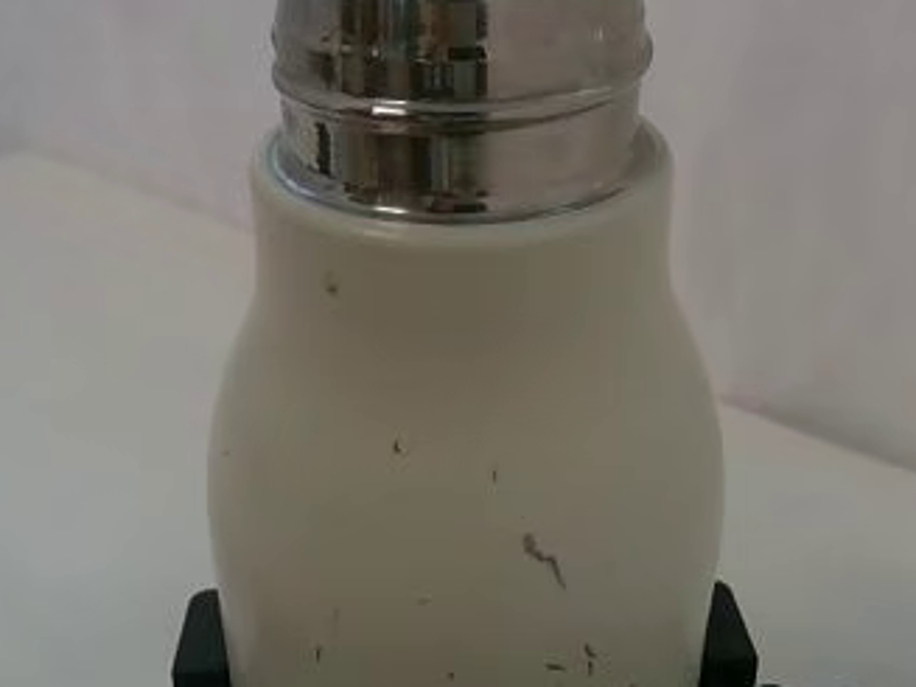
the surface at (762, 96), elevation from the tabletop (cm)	15
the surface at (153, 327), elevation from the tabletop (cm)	0
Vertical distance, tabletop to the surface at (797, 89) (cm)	15
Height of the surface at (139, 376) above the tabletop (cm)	0
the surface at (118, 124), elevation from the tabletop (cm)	5
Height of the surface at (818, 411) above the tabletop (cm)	2
